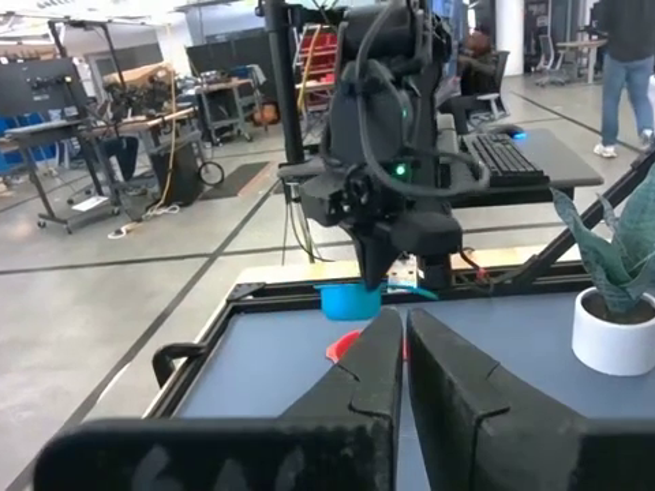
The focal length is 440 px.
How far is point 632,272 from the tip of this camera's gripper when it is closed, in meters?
0.492

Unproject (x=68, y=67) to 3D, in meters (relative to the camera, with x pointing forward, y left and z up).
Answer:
(4.141, 2.307, 1.597)

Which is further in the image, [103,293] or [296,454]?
[103,293]

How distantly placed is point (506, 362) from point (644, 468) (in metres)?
0.594

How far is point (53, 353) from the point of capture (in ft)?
7.981

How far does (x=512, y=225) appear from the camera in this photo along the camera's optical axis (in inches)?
117.73

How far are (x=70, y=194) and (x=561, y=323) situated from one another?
17.458ft

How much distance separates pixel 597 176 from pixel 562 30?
5.494m

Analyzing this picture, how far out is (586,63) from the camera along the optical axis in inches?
213.79

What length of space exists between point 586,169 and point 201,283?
244.6 centimetres

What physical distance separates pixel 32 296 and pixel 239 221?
1.551 m

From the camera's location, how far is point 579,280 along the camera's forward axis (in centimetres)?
68.5

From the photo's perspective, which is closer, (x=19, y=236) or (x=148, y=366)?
(x=148, y=366)

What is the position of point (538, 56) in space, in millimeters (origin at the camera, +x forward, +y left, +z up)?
(5476, -2717, 2436)

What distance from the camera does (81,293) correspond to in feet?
10.027

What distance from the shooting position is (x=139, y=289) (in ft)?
9.790

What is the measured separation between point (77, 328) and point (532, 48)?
18.888ft

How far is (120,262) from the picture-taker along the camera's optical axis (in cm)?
344.9

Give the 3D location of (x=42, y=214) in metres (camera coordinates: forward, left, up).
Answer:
(4.571, 2.797, 0.302)

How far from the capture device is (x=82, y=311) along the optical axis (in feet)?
9.275

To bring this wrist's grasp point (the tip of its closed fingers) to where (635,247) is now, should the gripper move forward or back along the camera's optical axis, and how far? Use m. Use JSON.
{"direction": "forward", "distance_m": 0.389}

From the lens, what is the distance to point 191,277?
3.033 meters

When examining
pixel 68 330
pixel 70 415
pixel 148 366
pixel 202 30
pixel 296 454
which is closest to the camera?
pixel 296 454

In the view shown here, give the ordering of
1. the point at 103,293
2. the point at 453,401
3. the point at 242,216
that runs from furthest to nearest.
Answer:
the point at 242,216 > the point at 103,293 > the point at 453,401

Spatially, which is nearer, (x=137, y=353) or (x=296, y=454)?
(x=296, y=454)

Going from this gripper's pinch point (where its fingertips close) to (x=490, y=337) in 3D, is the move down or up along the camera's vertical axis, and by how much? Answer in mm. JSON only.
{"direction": "down", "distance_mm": 113}

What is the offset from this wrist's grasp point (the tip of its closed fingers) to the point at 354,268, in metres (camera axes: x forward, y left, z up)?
(0.789, -0.037, -0.026)
